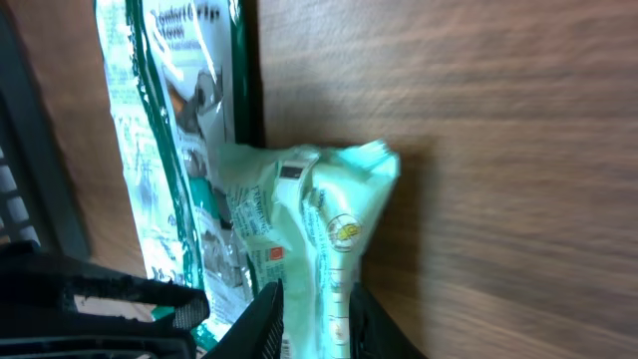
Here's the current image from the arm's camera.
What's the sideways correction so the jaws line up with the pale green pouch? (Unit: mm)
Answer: 2mm left.
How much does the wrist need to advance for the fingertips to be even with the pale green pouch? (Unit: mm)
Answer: Approximately 32mm.
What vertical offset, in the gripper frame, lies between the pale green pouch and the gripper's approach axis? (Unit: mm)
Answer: 19mm up.
